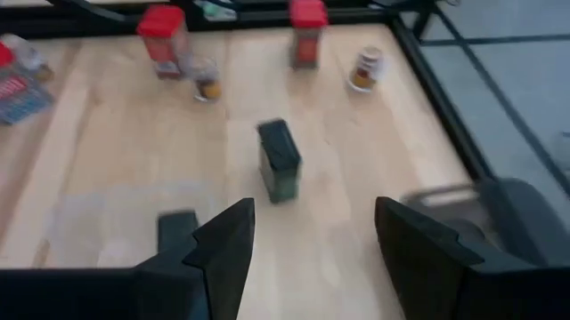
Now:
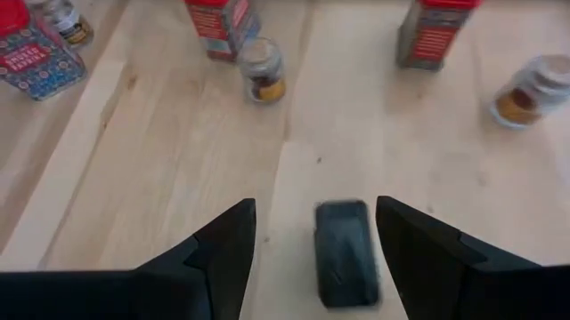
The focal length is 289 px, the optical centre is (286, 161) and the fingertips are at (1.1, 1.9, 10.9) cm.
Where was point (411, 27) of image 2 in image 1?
[294, 42]
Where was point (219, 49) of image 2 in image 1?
[168, 69]
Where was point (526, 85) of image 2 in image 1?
[361, 64]
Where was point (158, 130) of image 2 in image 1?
[128, 130]
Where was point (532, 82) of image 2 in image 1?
[363, 62]
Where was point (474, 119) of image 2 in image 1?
[342, 90]
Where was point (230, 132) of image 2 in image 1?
[186, 122]
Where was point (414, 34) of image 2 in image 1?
[296, 45]
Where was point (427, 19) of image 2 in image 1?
[301, 35]
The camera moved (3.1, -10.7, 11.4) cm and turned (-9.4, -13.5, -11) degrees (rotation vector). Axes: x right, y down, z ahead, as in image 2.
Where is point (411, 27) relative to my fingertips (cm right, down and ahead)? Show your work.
In image 1: (294, 42)
Lens distortion: small
Without the rotation = (294, 42) rotated by (9.4, 13.5, 11) degrees = (399, -14)
Parallax in y = -14 − 27 = -41 px
Pixels from centre = -14 − 161 = -175 px
Depth = (focal length × move down − pixels from centre × move ahead) ÷ parallax = (289 × (-10.7) − (-175) × 11.4) ÷ (-41) = (-3092.3 − (-1995)) ÷ (-41) = -1097.3 ÷ (-41) = 26.8 cm
Right of the camera ≈ 11.8 cm
Down from the camera ≈ -12.6 cm
From the fingertips = (right, down, depth) − fingertips = (11.8, -12.6, 26.8) − (1.1, 1.9, 10.9) = (10.7, -14.5, 15.9) cm
Would the fingertips close on that exact spot? no
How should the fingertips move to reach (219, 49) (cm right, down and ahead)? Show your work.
In image 1: (168, 69)
Lens distortion: small
Without the rotation = (168, 69) rotated by (9.4, 13.5, 11) degrees = (260, 6)
Parallax in y = 6 − 49 = -43 px
Pixels from centre = 6 − 161 = -155 px
Depth = (focal length × move down − pixels from centre × move ahead) ÷ parallax = (289 × (-10.7) − (-155) × 11.4) ÷ (-43) = (-3092.3 − (-1767)) ÷ (-43) = -1325.3 ÷ (-43) = 30.8 cm
Right of the camera = (x − centre x) × depth ÷ focal length = (219 − 286) × 30.8 ÷ 289 = -7.1 cm
Down from the camera = (y − centre y) × depth ÷ focal length = (49 − 161) × 30.8 ÷ 289 = -11.9 cm
From the fingertips = (right, down, depth) − fingertips = (-7.1, -11.9, 30.8) − (1.1, 1.9, 10.9) = (-8.2, -13.8, 19.9) cm
Would the fingertips close on that exact spot? no
